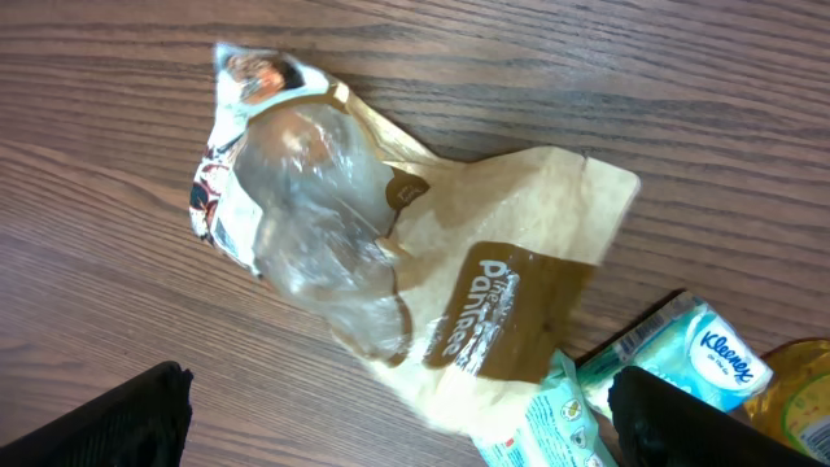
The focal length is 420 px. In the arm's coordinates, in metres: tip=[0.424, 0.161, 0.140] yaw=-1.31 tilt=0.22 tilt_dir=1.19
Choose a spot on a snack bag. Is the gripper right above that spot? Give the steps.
Snack bag: pixel (438, 252)
Where the gripper would land: (448, 254)
Offset right in the image ≈ -0.004 m
Offset up in the image ≈ -0.001 m
Image right, in the arm's axes = (cos(yaw), sin(yaw)) = (cos(-1.31), sin(-1.31)) = (0.258, -0.966)
Image up, in the arm's axes = (-sin(yaw), cos(yaw)) = (0.966, 0.258)
Move = offset right * image right + offset up * image up = -0.004 * (0.258, -0.966) + (-0.001) * (0.966, 0.258) = (-0.002, 0.004) m
Goal = tip + move = (0.424, 0.161) + (-0.002, 0.004) = (0.422, 0.165) m
Distance to move = sqrt((-0.002)^2 + 0.004^2) = 0.004 m
Lined up (within 0.02 m)? 0.004 < 0.02, so yes
